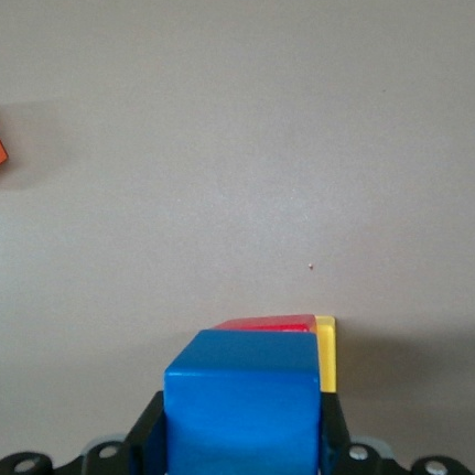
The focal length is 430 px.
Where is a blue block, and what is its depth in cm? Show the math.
Location: (241, 390)
Opposite edges: (167, 418), (318, 423)
Apparent size = √((318 - 167)² + (423 - 418)²) = 151 px
Actual size ≈ 4.8 cm
Distance = focal length × actual size / apparent size = 430 × 4.8 / 151 = 13.7 cm
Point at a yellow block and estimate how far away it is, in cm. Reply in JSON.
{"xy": [324, 322], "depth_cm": 26.6}
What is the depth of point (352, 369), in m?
0.277
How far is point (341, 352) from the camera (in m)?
0.278
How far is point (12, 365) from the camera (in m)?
0.313
